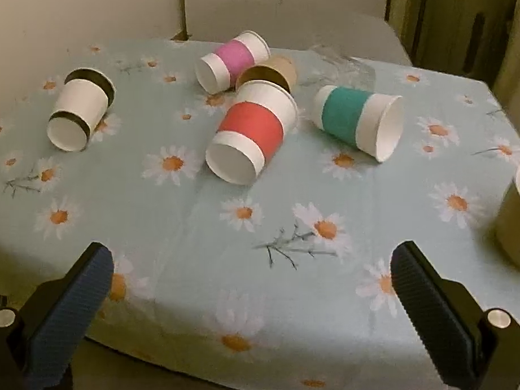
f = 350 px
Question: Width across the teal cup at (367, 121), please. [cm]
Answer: 6

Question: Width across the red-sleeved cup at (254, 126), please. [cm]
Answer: 6

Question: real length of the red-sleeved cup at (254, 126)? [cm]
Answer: 11

